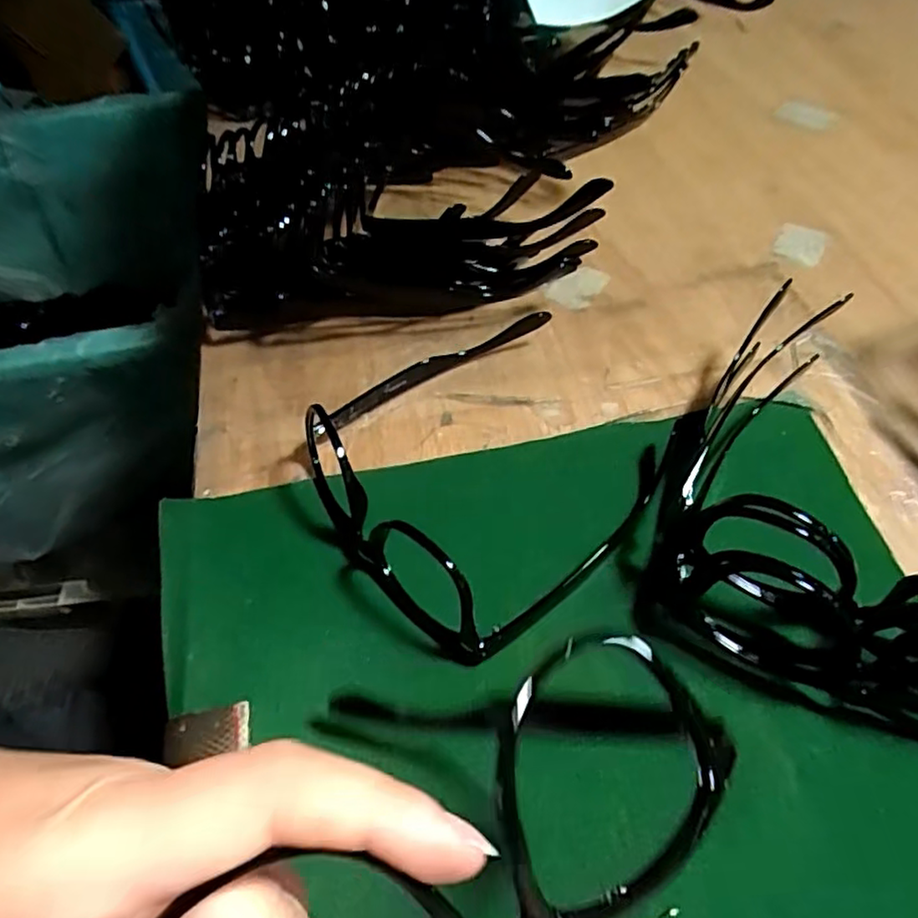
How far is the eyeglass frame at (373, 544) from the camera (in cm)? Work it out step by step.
Edges: (310, 405), (497, 653)
Actual size ≈ 15.0 cm
Size in the image = √((497 - 310)² + (653 - 405)²) = 311 px
Focal length ≈ 650 px
Depth = focal length × actual size / size in the image = 650 × 15.0 / 311 = 31.4 cm
